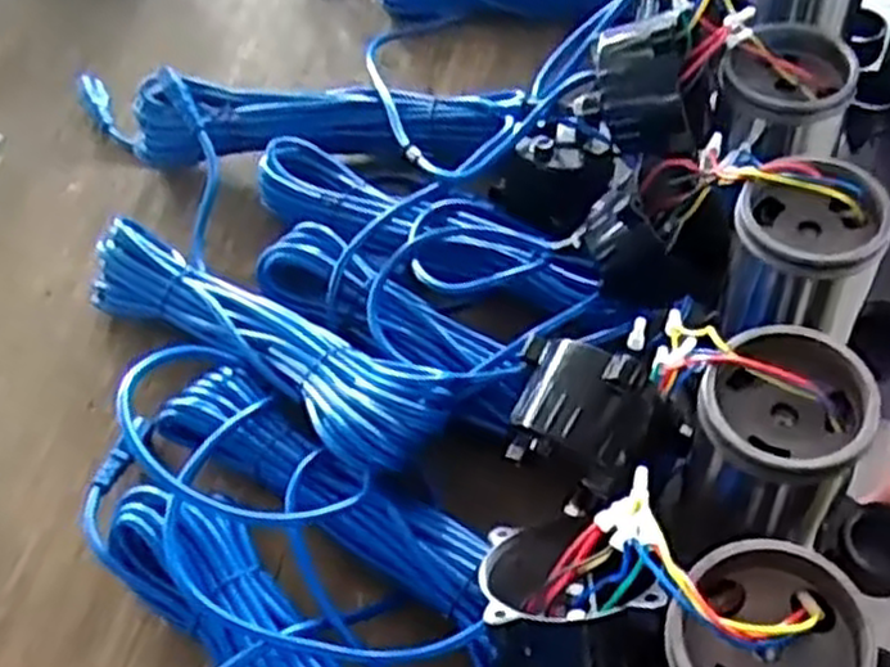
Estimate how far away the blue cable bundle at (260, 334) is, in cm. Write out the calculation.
Edge pixels: (96, 256), (442, 431)
Real size ≈ 27.6 cm
Apparent size = √((442 − 96)² + (431 − 256)²) = 388 px
Focal length ≈ 950 px
Depth = focal length × real size ÷ apparent size = 950 × 27.6 ÷ 388 = 67.6 cm
